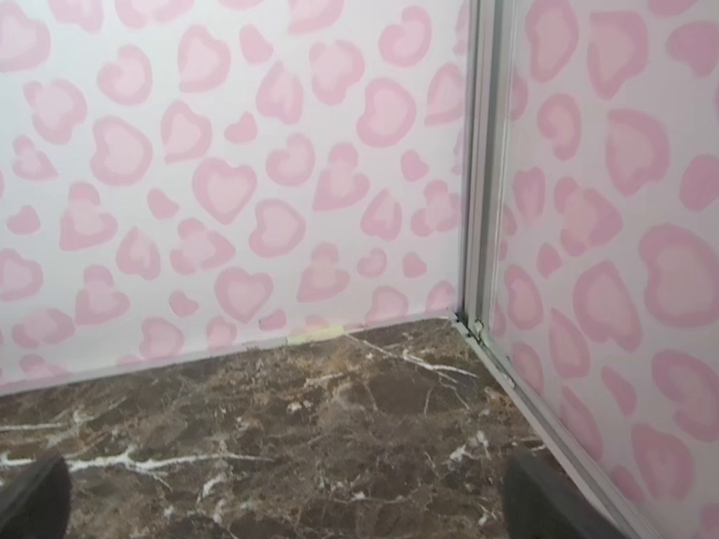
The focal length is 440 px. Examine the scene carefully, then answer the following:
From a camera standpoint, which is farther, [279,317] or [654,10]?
[279,317]

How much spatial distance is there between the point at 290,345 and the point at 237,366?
69 millimetres

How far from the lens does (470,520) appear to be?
0.375m

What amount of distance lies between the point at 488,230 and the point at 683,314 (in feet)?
0.753

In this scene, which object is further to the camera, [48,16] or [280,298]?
[280,298]

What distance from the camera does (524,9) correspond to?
1.463 ft

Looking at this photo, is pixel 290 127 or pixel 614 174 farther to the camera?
pixel 290 127

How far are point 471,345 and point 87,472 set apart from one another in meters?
0.424

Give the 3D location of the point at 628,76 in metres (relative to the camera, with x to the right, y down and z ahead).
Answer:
(0.197, -0.137, 0.360)

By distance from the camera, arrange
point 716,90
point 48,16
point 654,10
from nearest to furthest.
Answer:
point 716,90 → point 654,10 → point 48,16

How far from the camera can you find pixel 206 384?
0.493 meters

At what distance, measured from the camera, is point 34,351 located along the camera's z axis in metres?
0.504

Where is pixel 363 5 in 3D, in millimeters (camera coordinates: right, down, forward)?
(2, -257, 447)

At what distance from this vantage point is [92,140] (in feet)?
1.400

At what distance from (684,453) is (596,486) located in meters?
0.087

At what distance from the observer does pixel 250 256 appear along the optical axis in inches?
20.95

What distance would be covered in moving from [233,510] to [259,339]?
0.236m

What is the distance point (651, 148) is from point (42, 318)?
2.058 feet

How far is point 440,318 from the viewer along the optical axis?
0.589 meters

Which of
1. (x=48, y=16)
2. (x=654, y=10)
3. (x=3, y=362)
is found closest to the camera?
(x=654, y=10)

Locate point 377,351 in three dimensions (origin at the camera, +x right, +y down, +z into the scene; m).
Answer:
(0.016, 0.088, 0.539)

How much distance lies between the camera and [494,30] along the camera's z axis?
0.464m

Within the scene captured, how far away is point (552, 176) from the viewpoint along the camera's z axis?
464 mm
